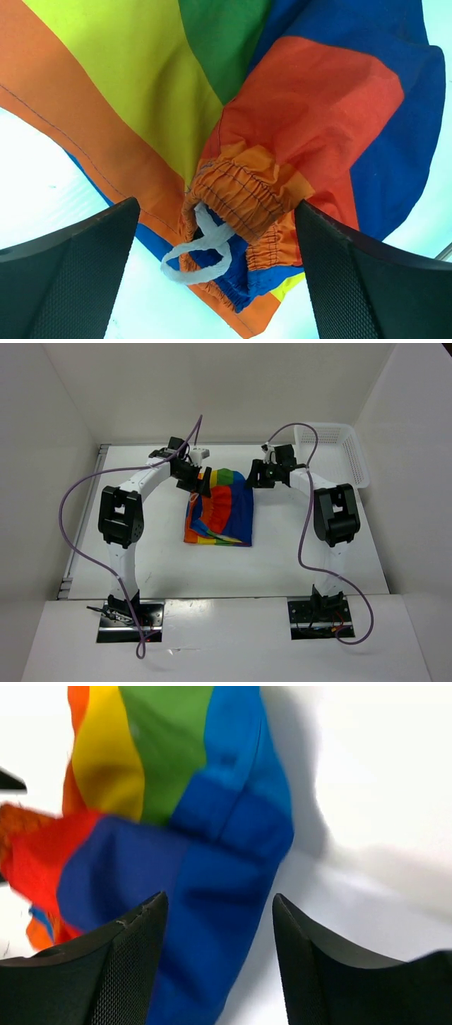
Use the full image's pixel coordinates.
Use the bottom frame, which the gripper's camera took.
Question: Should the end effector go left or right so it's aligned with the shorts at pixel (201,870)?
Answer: left

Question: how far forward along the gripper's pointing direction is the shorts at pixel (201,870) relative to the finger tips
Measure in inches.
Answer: 0.9

